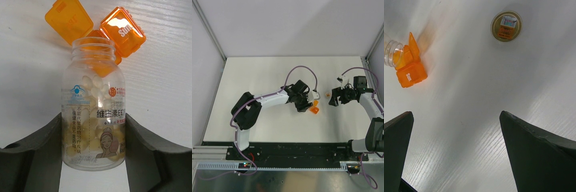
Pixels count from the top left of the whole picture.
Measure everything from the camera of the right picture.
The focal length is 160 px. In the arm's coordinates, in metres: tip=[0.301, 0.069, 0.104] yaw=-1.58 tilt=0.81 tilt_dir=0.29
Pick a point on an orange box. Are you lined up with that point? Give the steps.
Orange box: pixel (410, 76)
Spot straight below the gripper: (475, 100)
Gap right in the picture: about -0.097 m
Gap up in the picture: about 0.038 m
Picture right, in the arm's axes = (cos(yaw), sin(yaw)) = (cos(-1.58), sin(-1.58)) = (-0.009, -1.000)
Picture up, in the arm's axes = (-sin(yaw), cos(yaw)) = (1.000, -0.009)
Move = gap right * picture right + gap up * picture up = -0.097 * (-0.009, -1.000) + 0.038 * (1.000, -0.009) = (0.039, 0.097) m
New position = tip + move = (0.301, 0.069) + (0.039, 0.097) = (0.340, 0.166) m
Distance to move = sqrt(0.039^2 + 0.097^2) = 0.105 m
Lined up (within 0.02 m)? 0.105 >= 0.02, so no
